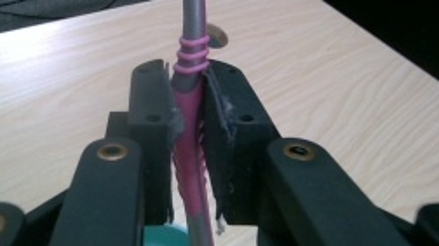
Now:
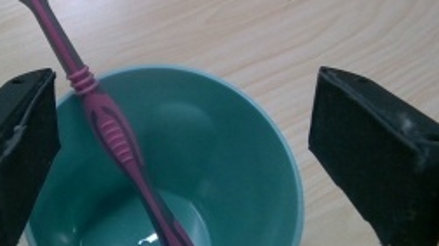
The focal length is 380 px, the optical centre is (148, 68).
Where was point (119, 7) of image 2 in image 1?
[87, 114]
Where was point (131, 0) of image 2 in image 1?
[98, 107]
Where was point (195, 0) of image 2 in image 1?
hidden
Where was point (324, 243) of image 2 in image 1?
out of view
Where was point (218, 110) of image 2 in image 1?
out of view
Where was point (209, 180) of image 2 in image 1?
out of view
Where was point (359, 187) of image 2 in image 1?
on the gripper
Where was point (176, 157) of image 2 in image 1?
out of view
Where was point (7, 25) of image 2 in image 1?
out of view
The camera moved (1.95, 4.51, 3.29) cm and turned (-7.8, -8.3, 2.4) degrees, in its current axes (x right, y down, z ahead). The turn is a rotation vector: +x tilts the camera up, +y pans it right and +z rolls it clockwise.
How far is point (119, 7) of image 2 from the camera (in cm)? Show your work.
Match in image 1: (87, 114)
Lens distortion: small
With the camera's turn undone = (87, 114) rotated by (7.8, 8.3, -2.4) degrees = (144, 63)
Disparity in y = 63 - 7 = 56 px
Pixels from centre = 63 - 68 = -5 px
Depth = (focal length × move down - pixels from centre × move ahead) / disparity = (380 × 4.51 - (-5) × 3.29) / 56 = (1713.8 - (-16.45)) / 56 = 1730.25 / 56 = 30.9 cm
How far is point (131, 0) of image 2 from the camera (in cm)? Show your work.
Match in image 1: (98, 107)
Lens distortion: small
With the camera's turn undone = (98, 107) rotated by (7.8, 8.3, -2.4) degrees = (154, 56)
Disparity in y = 56 - 0 = 56 px
Pixels from centre = 56 - 68 = -12 px
Depth = (focal length × move down - pixels from centre × move ahead) / disparity = (380 × 4.51 - (-12) × 3.29) / 56 = (1713.8 - (-39.48)) / 56 = 1753.28 / 56 = 31.3 cm
